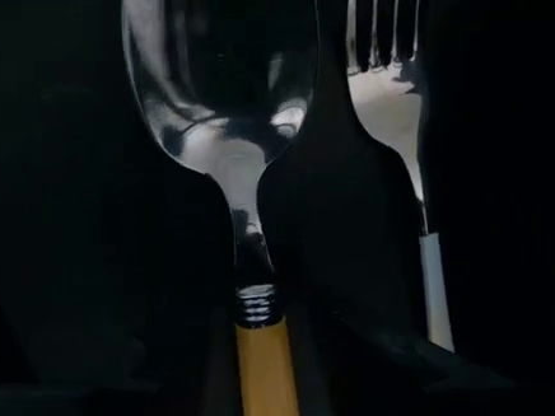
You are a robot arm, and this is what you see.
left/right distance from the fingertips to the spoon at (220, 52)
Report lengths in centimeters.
1.2 centimeters to the left

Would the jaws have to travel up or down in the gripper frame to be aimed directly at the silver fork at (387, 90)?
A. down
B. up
B

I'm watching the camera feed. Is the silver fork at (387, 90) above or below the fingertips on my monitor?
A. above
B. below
A

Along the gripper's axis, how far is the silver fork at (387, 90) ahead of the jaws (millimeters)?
12 millimeters

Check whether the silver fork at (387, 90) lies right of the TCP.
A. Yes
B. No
A

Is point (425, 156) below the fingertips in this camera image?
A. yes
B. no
B

